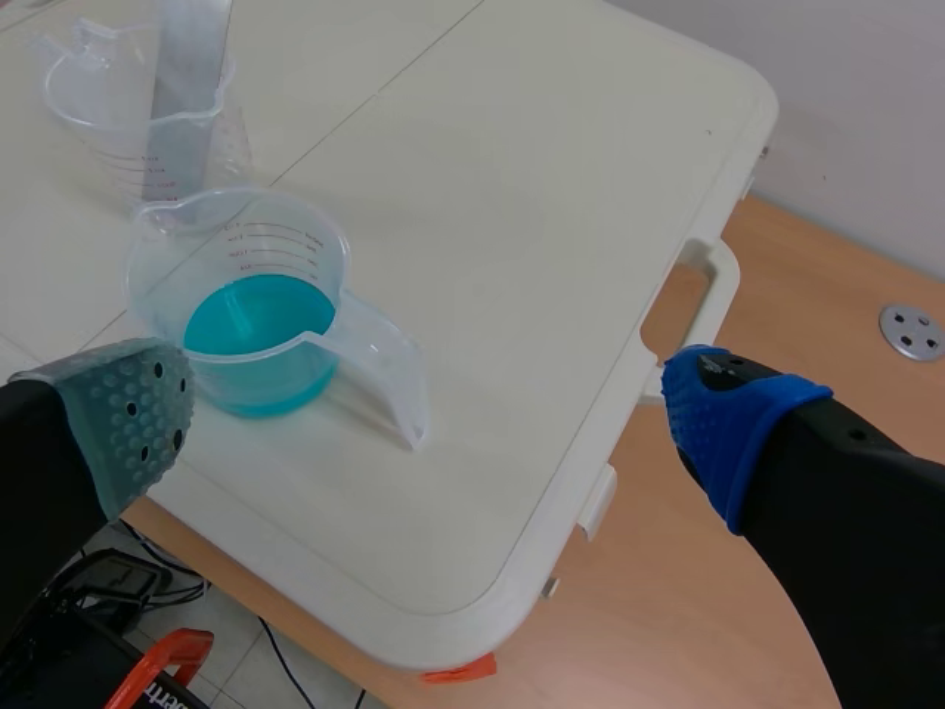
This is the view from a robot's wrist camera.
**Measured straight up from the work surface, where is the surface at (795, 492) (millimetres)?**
229

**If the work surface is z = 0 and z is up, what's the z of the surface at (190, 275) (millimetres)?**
48

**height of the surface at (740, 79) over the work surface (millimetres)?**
0

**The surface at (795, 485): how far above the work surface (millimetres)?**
229

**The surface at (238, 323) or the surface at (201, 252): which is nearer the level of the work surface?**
surface at (238, 323)

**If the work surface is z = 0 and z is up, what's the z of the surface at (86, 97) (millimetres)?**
64

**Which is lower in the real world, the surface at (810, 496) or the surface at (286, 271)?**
surface at (286, 271)

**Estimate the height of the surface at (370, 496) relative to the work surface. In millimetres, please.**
0

